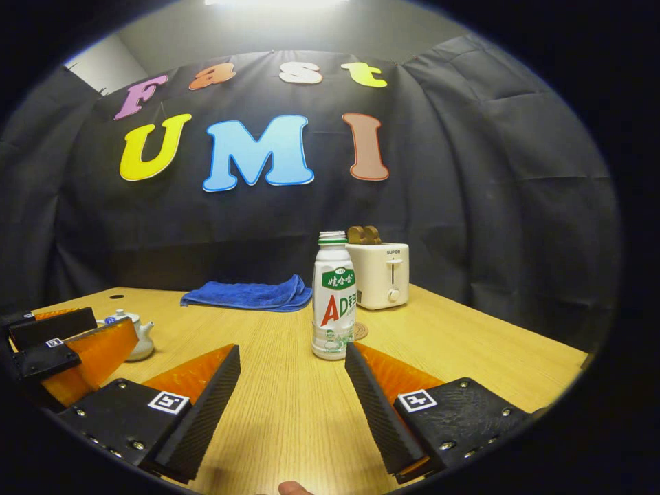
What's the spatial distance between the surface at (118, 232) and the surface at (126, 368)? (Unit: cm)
64.1 cm.
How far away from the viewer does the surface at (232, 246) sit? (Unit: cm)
58.5 cm.
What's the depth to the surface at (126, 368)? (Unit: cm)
15.2 cm.
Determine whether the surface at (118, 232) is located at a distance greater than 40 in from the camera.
No.
